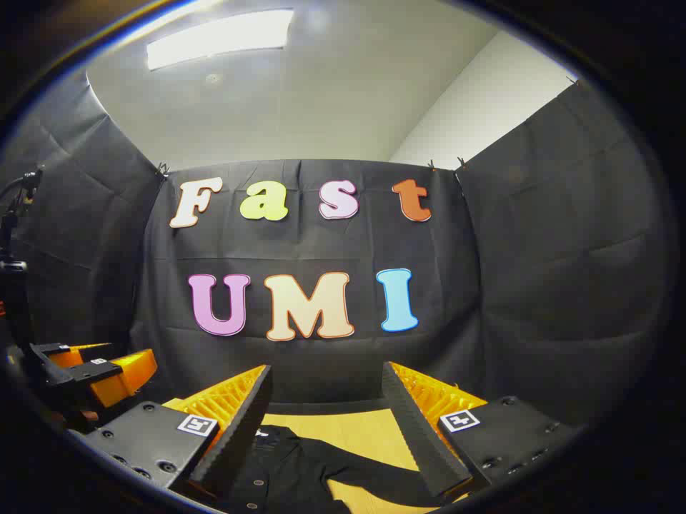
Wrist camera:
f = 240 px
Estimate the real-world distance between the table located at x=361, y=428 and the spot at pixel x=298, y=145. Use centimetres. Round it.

274 cm

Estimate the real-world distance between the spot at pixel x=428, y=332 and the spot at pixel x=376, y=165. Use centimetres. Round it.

101 cm

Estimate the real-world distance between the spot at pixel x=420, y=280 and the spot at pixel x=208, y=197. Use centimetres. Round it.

112 cm

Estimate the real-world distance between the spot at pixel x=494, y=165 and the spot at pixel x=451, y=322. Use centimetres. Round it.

99 cm

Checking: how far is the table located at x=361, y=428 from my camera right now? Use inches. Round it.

22 in

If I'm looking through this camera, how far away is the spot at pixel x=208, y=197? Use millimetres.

1022 mm

